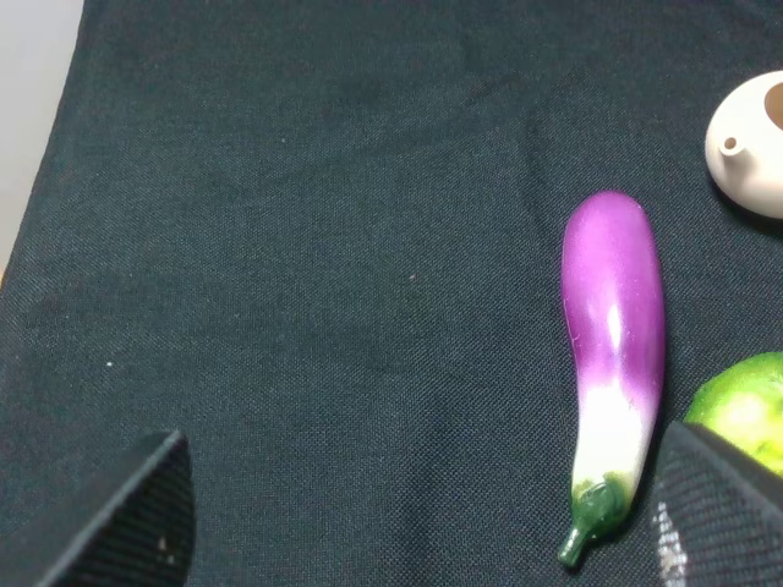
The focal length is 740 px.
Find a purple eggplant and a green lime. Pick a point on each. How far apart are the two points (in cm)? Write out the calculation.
Purple eggplant: at (613, 287), depth ~ 36.9 cm
Green lime: at (738, 404), depth ~ 32.5 cm
Difference in the image plane ~ 6.4 cm
Depth difference = 36.9 - 32.5 = 4.4 cm
Total distance = sqrt(difference in the image plane**2 + depth difference**2) = sqrt(6.4**2 + 4.4**2) = 7.8 cm
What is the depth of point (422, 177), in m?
0.46
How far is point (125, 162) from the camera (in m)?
0.47
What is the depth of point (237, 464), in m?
0.37
